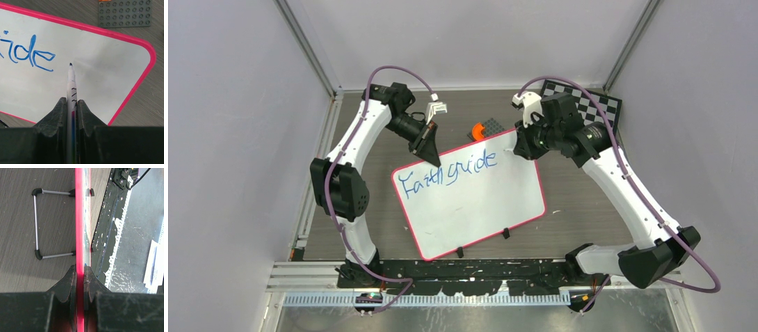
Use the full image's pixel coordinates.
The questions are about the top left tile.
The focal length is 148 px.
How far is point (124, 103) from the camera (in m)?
0.232
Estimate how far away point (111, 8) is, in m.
0.370
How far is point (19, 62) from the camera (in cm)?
22.7
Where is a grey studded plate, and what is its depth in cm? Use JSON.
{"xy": [123, 13], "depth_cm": 36.7}
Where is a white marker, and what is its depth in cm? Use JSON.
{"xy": [71, 85], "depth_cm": 15.3}
